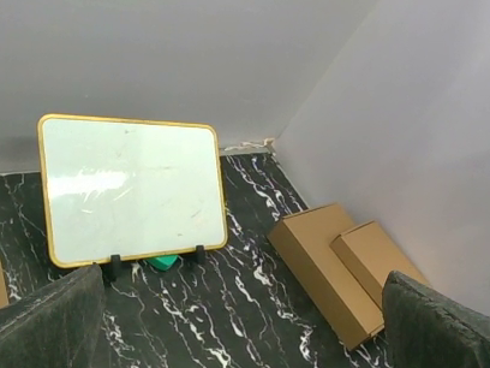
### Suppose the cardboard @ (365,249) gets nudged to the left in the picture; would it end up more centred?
yes

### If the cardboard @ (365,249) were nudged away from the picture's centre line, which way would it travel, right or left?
right

